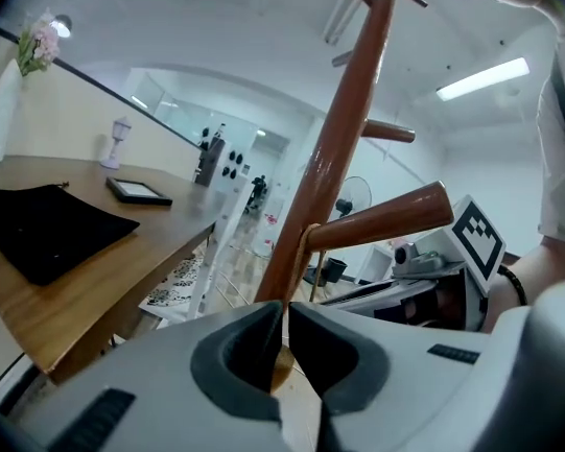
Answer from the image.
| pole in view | YES |
